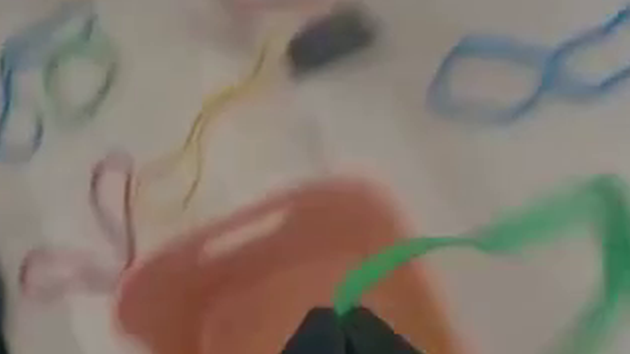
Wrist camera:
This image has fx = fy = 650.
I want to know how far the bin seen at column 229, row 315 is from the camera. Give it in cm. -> 36.1 centimetres
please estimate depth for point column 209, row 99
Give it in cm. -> 42.7 centimetres
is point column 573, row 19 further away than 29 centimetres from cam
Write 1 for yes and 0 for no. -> 1
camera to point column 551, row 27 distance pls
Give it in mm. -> 406 millimetres
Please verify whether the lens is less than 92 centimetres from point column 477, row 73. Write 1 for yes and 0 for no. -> 1
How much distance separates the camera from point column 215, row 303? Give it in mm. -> 357 millimetres
